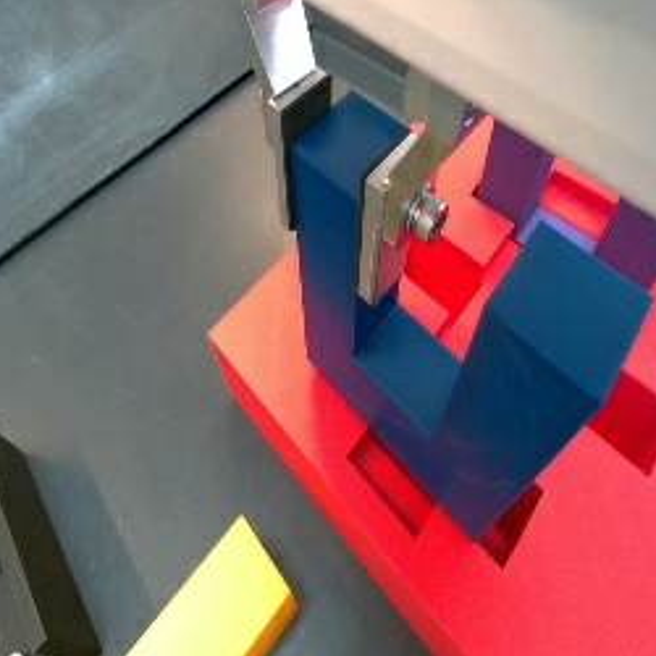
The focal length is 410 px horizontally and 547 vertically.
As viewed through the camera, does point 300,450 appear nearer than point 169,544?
Yes

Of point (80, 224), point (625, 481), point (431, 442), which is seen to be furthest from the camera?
point (80, 224)

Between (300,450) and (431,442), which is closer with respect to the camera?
(431,442)

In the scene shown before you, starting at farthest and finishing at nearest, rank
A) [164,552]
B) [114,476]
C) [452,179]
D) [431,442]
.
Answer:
[452,179]
[114,476]
[164,552]
[431,442]

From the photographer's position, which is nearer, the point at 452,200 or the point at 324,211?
the point at 324,211

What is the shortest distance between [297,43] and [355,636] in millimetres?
204

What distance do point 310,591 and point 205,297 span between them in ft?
0.577

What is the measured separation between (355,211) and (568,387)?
0.066 meters

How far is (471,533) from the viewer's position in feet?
0.556

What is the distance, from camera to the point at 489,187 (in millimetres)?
255

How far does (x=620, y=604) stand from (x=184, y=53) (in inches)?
18.13

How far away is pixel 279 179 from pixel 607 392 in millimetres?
107

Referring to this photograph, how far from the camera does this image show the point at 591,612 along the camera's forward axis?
0.160m

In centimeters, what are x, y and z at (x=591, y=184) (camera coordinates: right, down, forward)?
(16.7, -6.8, 26.1)

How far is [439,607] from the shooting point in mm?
164

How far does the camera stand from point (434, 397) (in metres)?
0.168

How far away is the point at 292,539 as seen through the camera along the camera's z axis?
0.758ft

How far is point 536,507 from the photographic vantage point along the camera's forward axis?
17.9cm

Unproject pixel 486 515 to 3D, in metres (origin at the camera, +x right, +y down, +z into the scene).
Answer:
(0.060, 0.053, 0.156)

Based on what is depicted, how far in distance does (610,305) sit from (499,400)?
0.033m

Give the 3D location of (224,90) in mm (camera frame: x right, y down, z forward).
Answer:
(-110, -190, 430)

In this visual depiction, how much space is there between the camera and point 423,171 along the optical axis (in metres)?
0.112

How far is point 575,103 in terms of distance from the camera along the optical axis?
2.43 inches
